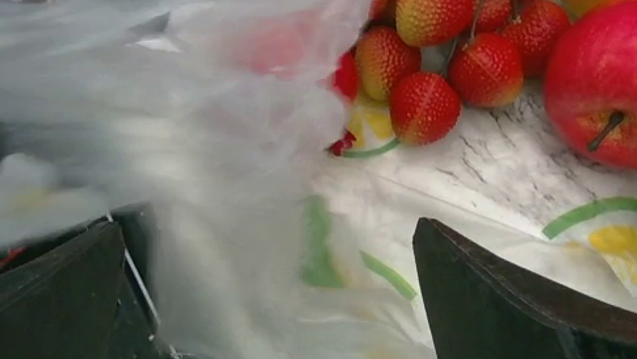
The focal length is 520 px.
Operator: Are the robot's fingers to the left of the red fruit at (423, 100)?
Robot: yes
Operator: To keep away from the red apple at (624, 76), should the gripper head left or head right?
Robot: left
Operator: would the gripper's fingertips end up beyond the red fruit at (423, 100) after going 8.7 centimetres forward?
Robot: no
